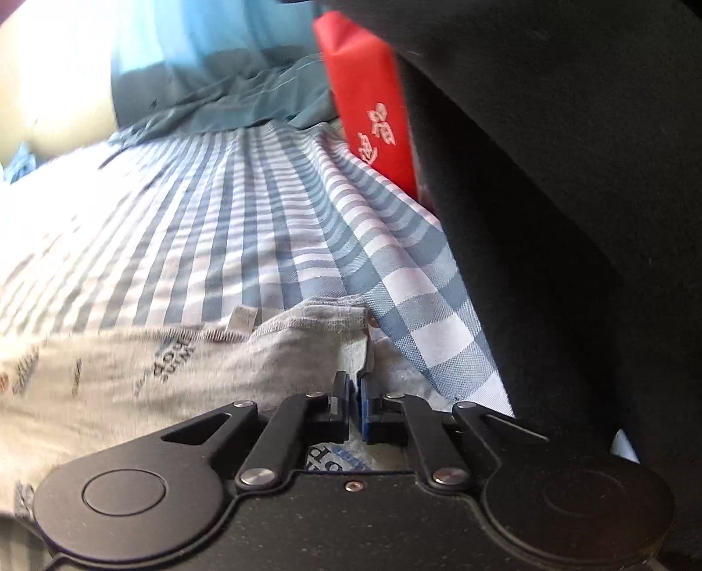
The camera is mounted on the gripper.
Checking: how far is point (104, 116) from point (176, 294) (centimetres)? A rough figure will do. 135 cm.
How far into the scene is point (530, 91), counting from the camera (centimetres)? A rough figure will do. 7 cm.
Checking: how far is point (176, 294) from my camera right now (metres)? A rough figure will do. 0.23 m.
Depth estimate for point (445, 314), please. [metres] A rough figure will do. 0.20 m.
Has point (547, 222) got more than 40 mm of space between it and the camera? Yes.
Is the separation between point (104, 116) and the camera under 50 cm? No.
